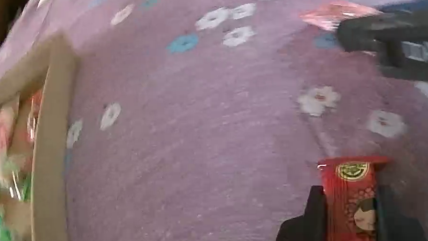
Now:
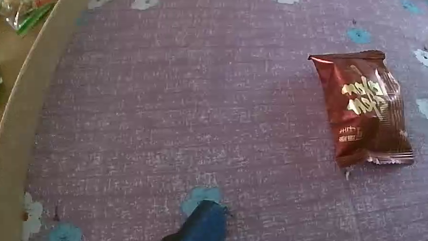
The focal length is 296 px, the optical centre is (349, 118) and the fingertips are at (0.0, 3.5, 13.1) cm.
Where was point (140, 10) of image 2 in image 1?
[108, 127]
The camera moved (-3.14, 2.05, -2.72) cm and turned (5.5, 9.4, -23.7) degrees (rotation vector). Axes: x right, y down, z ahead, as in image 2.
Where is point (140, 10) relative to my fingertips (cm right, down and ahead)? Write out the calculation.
In image 1: (108, 127)
Lens distortion: too large to triangulate
Depth by eye ≈ 14.5 cm
Right of the camera ≈ -13.4 cm
Down from the camera ≈ -6.9 cm
From the fingertips = (right, down, depth) - fingertips = (-13.4, -6.9, 14.5) - (0.0, 3.5, 13.1) = (-13.4, -10.4, 1.4) cm
Would the fingertips close on that exact spot? no
